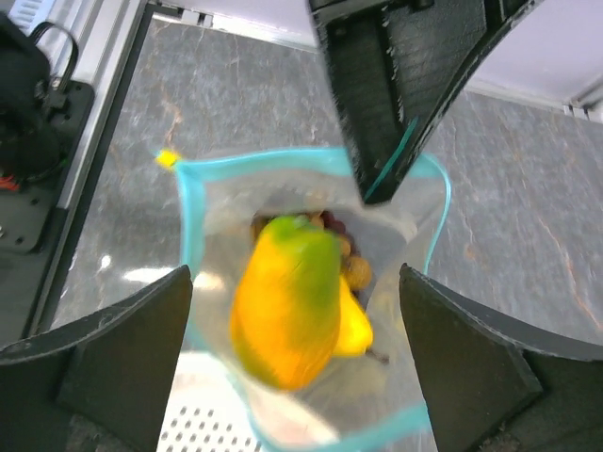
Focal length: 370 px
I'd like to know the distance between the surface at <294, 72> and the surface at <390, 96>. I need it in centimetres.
About 38.3 centimeters
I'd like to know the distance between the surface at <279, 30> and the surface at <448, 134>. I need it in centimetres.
About 28.0 centimeters
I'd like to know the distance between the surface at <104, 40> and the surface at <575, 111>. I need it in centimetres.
About 71.8 centimeters
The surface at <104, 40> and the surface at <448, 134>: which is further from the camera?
The surface at <448, 134>
